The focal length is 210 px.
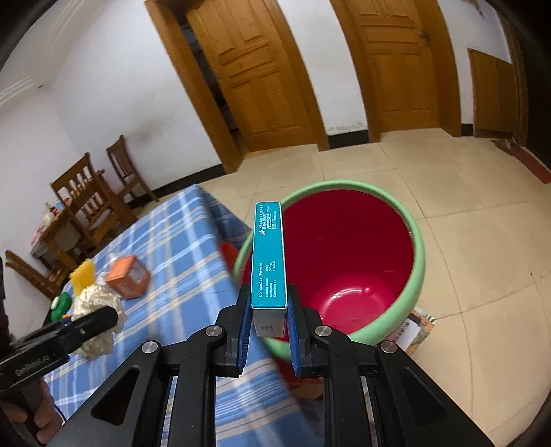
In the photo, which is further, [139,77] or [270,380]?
[139,77]

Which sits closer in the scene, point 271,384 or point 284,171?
point 271,384

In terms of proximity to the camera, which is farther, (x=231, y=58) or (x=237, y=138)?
(x=237, y=138)

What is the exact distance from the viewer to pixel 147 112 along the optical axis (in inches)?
60.91

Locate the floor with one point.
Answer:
(465, 193)

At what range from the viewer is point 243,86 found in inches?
64.51

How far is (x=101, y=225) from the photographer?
121.1 centimetres

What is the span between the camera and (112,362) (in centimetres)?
17.8

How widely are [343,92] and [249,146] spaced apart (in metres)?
1.178

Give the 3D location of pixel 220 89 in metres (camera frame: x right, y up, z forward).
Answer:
(-0.512, 1.494, 1.759)

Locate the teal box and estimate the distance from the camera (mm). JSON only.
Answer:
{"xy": [268, 254], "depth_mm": 125}

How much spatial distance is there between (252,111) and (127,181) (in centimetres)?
169.5

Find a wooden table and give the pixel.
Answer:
(52, 237)

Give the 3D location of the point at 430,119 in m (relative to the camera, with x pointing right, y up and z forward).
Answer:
(1.527, 1.111, 1.378)

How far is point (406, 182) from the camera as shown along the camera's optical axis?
40.98 inches

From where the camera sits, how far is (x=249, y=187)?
1.604 m

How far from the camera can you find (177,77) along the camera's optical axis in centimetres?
130.1

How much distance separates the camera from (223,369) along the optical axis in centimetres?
6.3

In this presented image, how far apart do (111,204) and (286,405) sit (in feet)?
5.834

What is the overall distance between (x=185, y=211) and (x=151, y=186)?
2.266m
